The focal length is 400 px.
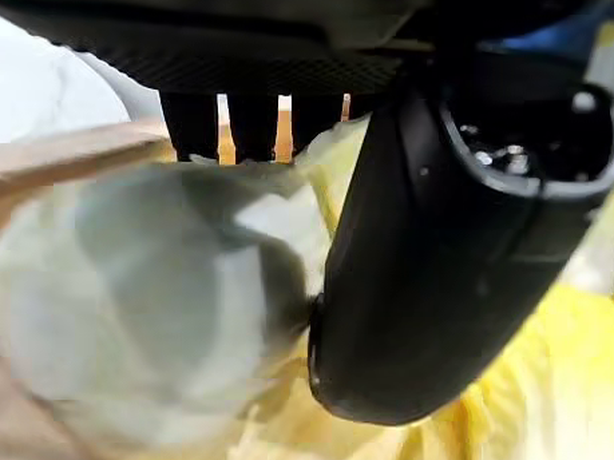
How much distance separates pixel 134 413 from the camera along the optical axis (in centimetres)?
8.5

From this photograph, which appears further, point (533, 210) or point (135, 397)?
point (135, 397)

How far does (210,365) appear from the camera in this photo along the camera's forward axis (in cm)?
8.4

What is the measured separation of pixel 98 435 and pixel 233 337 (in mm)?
38

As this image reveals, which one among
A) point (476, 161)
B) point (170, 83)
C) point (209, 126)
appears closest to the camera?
point (476, 161)

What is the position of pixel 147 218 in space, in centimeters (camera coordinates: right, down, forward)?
(-3.2, -0.2, 8.1)

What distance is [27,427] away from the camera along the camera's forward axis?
84 mm

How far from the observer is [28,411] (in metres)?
0.086

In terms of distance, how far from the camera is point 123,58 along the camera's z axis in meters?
0.064

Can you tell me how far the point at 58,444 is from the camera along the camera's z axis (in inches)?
3.39

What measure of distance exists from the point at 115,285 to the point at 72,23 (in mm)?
47

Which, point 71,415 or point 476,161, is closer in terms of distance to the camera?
point 476,161

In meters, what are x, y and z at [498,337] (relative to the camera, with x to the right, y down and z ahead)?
(0.030, 0.017, 0.065)

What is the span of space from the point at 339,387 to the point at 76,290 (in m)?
0.055

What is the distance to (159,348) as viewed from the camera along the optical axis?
0.267 feet

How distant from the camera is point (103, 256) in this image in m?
0.078
